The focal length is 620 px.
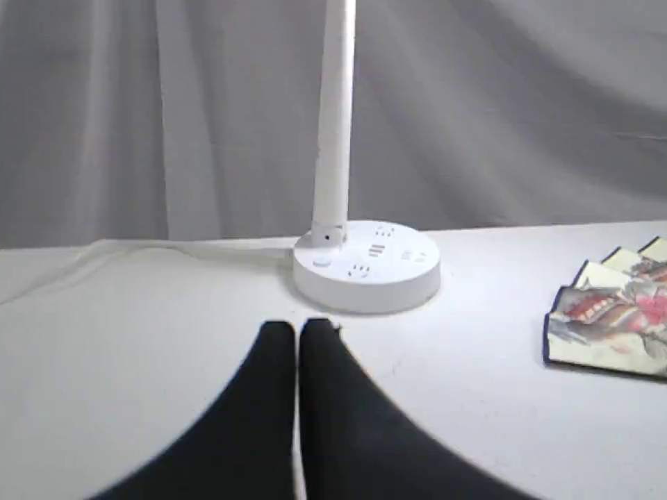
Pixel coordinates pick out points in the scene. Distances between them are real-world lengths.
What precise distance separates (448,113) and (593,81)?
316 millimetres

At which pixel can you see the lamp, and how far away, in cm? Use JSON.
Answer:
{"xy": [367, 278], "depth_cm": 56.3}

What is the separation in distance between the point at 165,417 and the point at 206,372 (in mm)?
55

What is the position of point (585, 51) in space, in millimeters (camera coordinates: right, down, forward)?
(545, -432, 1390)

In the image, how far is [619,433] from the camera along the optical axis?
43.6 centimetres

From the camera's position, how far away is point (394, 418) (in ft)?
0.273

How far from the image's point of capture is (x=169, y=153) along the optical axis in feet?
4.442

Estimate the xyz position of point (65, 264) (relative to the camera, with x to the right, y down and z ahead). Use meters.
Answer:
(-0.284, 0.016, 0.650)

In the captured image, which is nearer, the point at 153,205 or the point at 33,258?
the point at 33,258

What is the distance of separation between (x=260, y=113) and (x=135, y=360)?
2.996 ft

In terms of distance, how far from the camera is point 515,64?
4.594 feet

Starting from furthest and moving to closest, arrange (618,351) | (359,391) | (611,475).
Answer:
(618,351)
(611,475)
(359,391)

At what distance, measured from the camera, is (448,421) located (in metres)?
0.443

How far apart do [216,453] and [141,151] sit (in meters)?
1.364

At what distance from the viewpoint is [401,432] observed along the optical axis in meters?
0.080

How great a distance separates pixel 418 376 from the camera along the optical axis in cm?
48.8

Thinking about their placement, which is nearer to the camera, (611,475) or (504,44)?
(611,475)

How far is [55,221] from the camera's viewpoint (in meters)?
1.406
